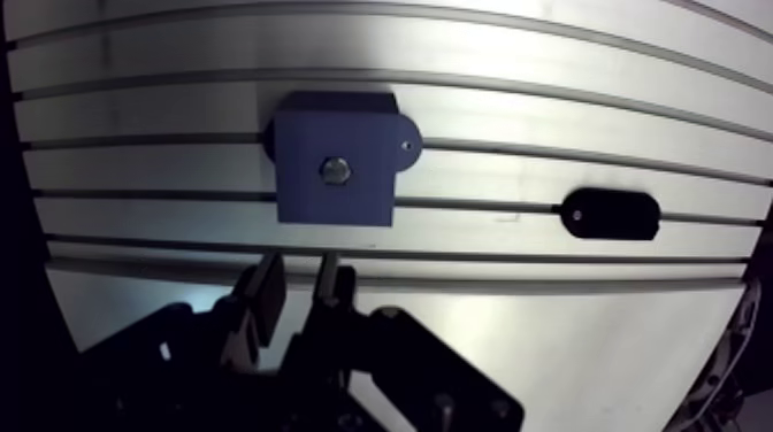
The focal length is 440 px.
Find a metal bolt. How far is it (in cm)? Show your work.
Position in the image: (334, 171)
Opposite edges: (320, 171), (351, 171)
Size in pixels = 351 - 320 = 31 px
True size ≈ 1.9 cm
Distance from the camera = focal length × true size / size in pixels = 440 × 1.9 / 31 = 27.0 cm
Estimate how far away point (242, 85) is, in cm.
30.6
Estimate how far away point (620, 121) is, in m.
0.320
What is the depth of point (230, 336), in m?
0.113
